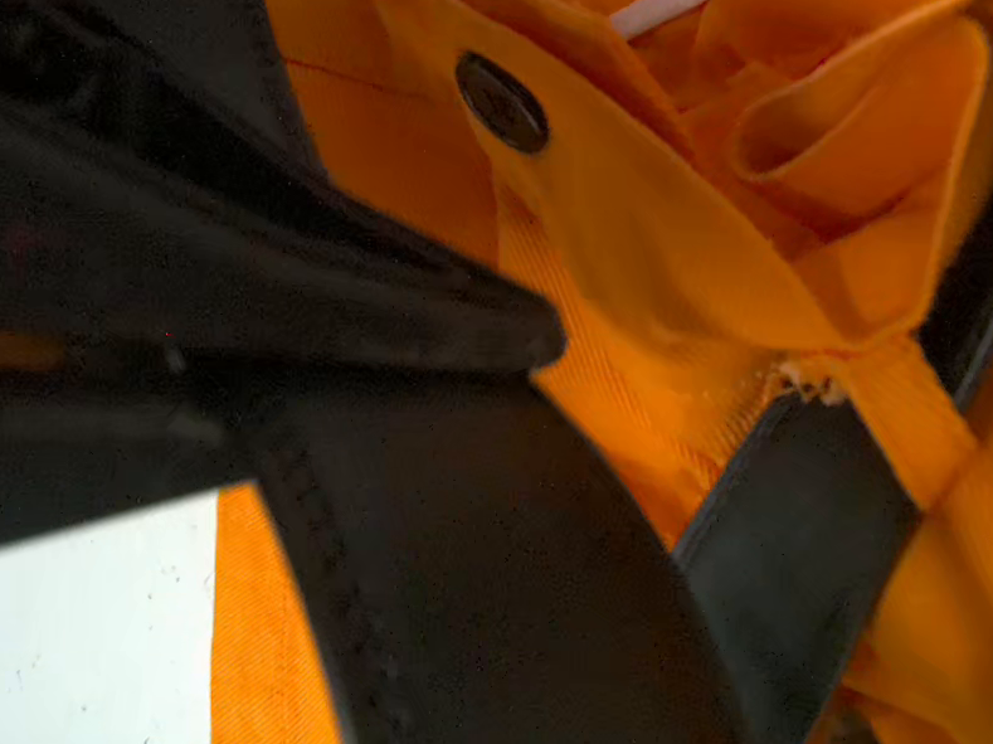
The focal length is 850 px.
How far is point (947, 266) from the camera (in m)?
0.11
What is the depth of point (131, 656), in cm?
25.6
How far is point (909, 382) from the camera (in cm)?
10.4
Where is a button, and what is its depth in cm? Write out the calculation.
Location: (499, 97)
Edges: (460, 61), (544, 145)
Apparent size = sqrt((544 - 460)^2 + (145 - 61)^2) = 119 px
Real size ≈ 1.8 cm
Distance from the camera = focal length * real size / apparent size = 850 * 1.8 / 119 = 12.9 cm
